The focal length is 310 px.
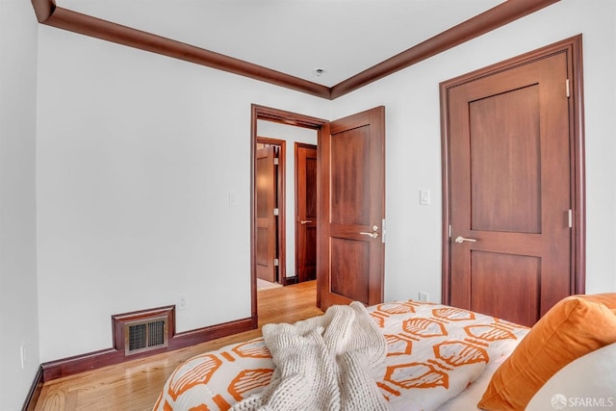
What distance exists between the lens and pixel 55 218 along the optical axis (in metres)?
2.08

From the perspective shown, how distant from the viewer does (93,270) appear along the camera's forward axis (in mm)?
2215

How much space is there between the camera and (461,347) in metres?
1.16

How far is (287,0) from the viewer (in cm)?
195

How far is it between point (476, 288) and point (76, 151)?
2966mm

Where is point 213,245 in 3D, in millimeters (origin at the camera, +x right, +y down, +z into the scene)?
(-827, 353, 2725)

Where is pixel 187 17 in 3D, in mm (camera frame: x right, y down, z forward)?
(-833, -1294, 2152)

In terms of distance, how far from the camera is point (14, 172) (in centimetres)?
160

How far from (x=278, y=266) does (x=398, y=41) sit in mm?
3374

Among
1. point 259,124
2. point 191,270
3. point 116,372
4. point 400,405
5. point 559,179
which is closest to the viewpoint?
point 400,405

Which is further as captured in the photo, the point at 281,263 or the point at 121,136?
the point at 281,263

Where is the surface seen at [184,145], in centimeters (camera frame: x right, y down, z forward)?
(-102, -49, 257)

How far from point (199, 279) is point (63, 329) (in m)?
0.94

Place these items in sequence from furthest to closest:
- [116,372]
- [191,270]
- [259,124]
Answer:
[259,124]
[191,270]
[116,372]

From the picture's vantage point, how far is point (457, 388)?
2.98 ft

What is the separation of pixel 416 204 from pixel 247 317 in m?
1.83

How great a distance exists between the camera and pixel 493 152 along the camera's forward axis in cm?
214

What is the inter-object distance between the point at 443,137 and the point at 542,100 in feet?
2.13

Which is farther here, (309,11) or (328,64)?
(328,64)

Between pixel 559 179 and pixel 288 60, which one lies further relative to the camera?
pixel 288 60

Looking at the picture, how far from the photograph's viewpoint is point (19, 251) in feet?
5.44

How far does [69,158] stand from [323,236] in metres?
2.33

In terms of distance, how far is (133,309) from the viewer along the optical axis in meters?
2.36
